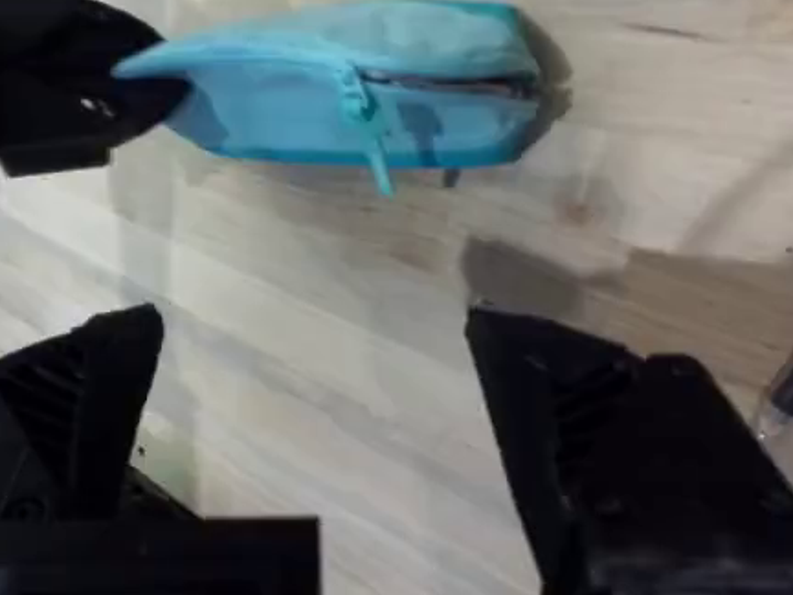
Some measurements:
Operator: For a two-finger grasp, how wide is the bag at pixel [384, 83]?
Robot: about 0.079 m
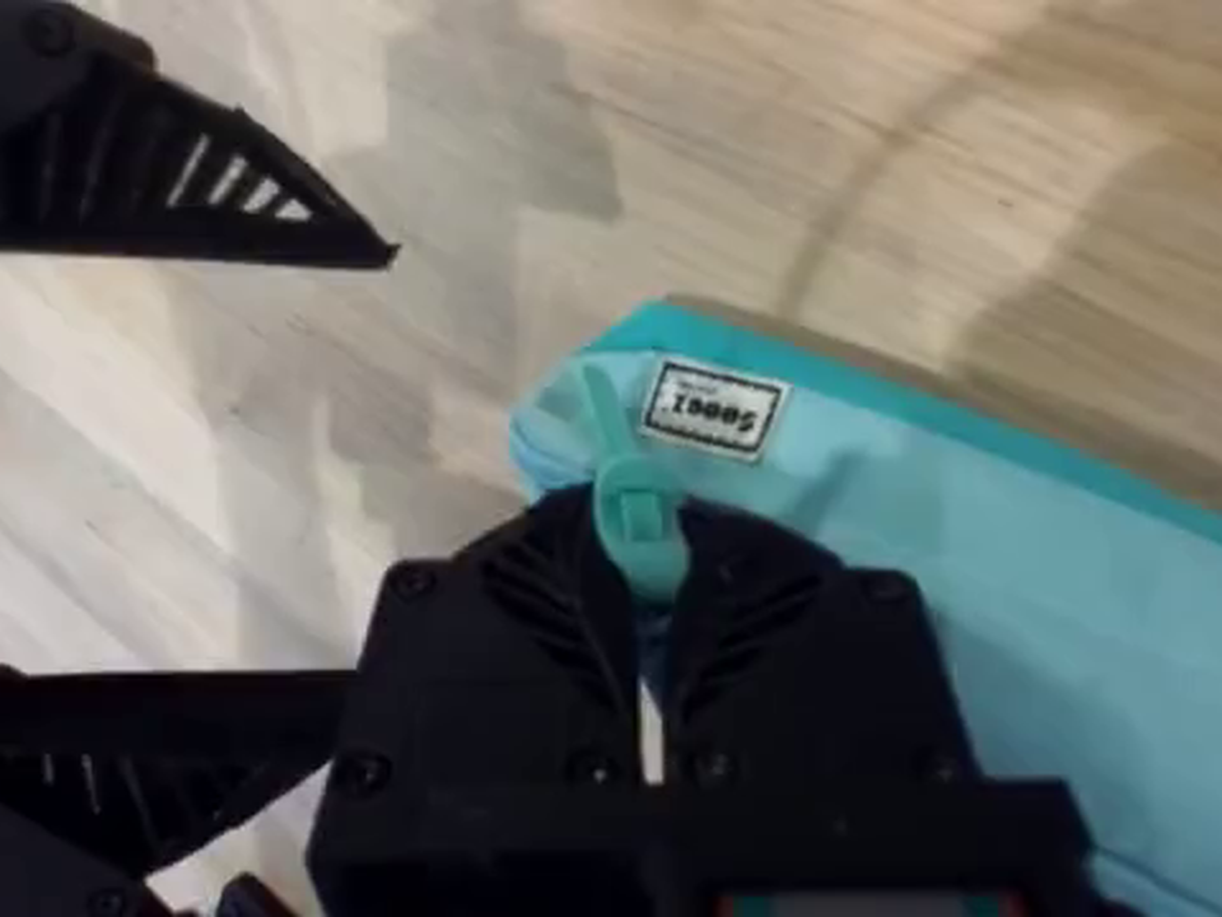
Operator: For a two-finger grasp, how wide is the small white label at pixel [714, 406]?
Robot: about 0.020 m
